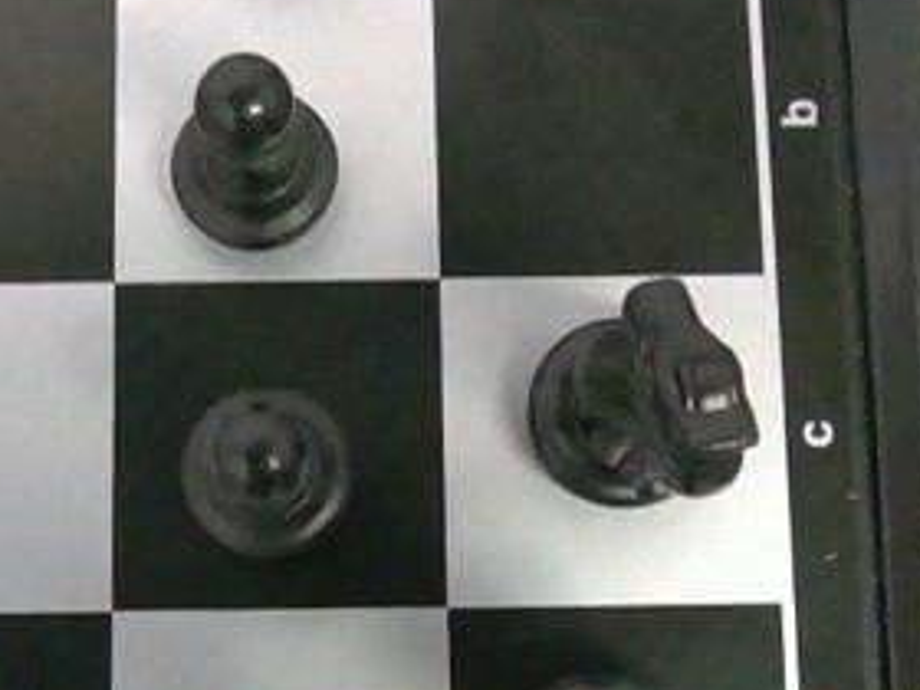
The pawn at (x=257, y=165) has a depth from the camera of 11.2 cm.
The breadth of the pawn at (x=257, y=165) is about 1.5 cm.
